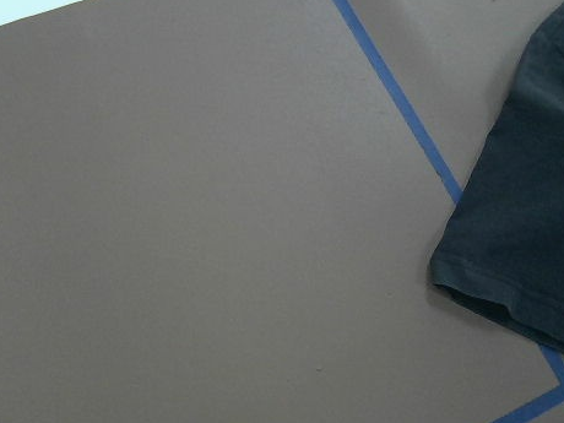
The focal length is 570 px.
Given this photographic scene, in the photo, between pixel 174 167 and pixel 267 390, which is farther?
pixel 174 167

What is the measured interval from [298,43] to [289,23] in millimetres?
19

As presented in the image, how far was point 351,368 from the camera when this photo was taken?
13.98 inches

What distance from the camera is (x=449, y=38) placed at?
1.501 feet

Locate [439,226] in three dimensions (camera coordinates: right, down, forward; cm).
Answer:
(11.0, 1.0, 39.6)

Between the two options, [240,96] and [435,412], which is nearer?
[435,412]

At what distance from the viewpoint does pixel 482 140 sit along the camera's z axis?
0.42 meters

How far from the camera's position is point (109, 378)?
1.123ft

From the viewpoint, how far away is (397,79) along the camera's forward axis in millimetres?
440

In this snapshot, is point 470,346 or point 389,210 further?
point 389,210

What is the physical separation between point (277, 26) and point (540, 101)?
0.680 ft

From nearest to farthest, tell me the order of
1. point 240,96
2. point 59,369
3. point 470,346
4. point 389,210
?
point 59,369, point 470,346, point 389,210, point 240,96

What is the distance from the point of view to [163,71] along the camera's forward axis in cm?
42.7

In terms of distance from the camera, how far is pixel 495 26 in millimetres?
466

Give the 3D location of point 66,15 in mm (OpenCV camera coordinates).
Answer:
(-162, -147, 439)

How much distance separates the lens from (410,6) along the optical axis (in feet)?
1.53

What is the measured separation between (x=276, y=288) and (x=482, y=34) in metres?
0.27

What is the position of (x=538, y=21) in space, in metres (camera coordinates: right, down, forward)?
(0.210, -0.155, 0.472)

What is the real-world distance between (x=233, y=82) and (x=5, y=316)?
223 millimetres

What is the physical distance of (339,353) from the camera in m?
0.36

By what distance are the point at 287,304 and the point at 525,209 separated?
183 millimetres

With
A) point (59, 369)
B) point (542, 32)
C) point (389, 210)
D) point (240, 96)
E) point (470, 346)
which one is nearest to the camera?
point (59, 369)

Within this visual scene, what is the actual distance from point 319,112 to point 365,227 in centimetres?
9.5
